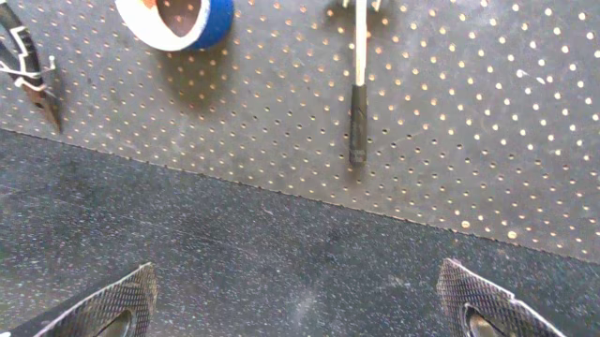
the pliers target offset from the fingertips	31.7 cm to the left, 1.6 cm up, 27.8 cm forward
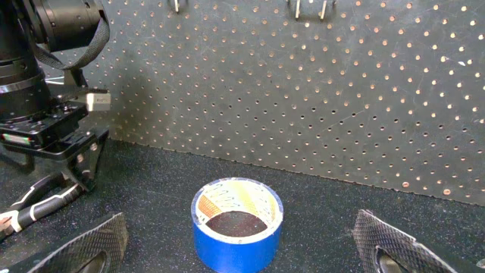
the blue tape roll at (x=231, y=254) target offset from the fingertips	1.0 cm to the left, 12.2 cm down, 7.2 cm forward
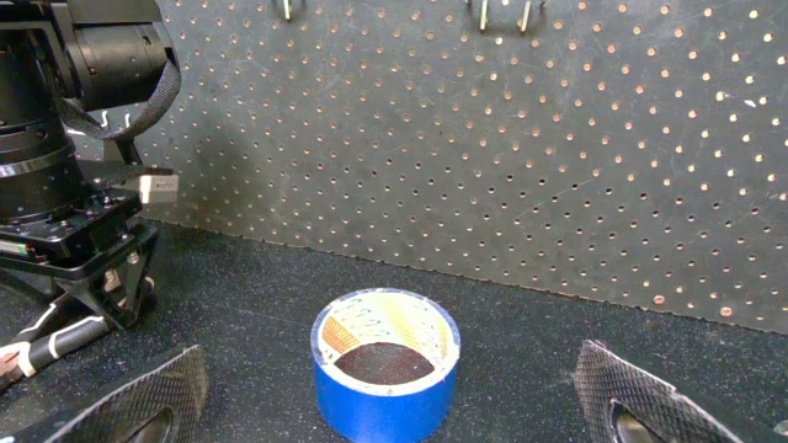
the blue tape roll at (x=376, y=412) target offset from the fingertips	1.0 cm to the left, 12.2 cm down, 7.2 cm forward
